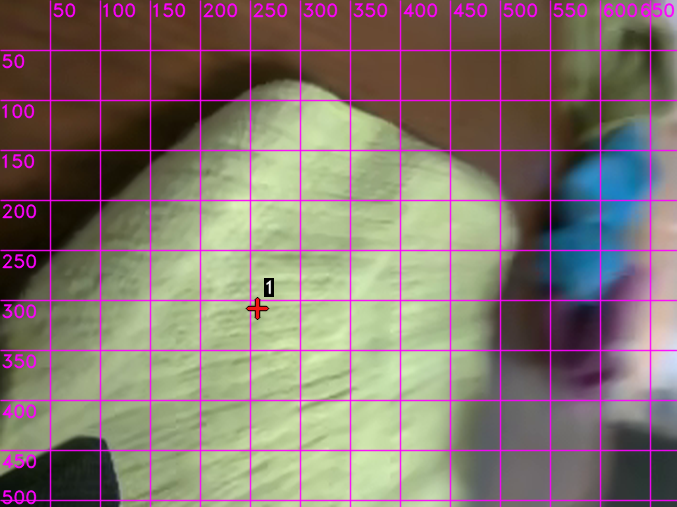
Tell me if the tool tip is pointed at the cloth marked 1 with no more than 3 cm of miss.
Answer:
no
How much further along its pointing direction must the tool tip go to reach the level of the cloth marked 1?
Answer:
roughly 9.1 cm
